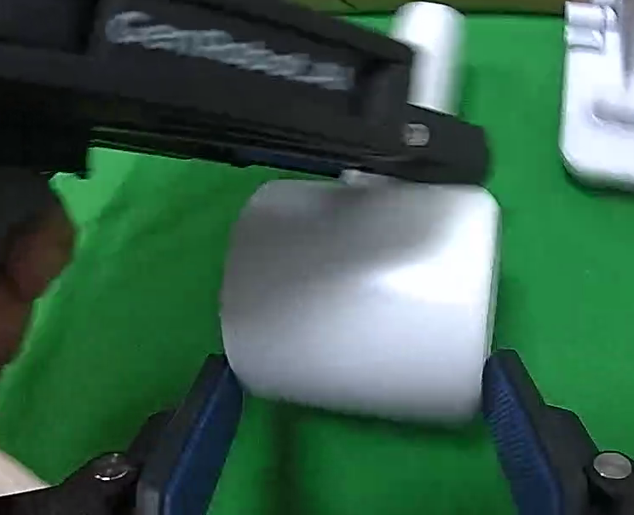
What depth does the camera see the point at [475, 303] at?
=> 10.2 cm
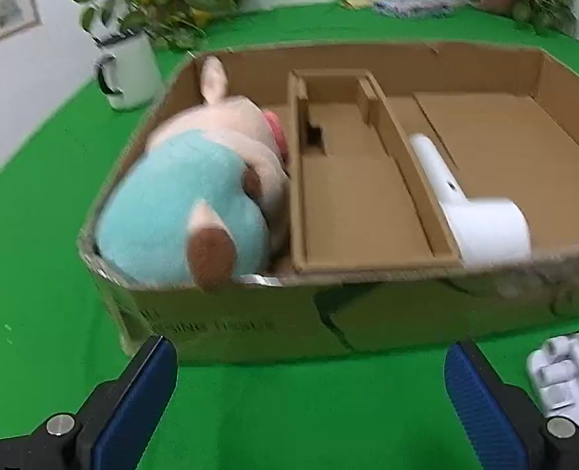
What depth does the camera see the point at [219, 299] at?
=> 19.3 cm
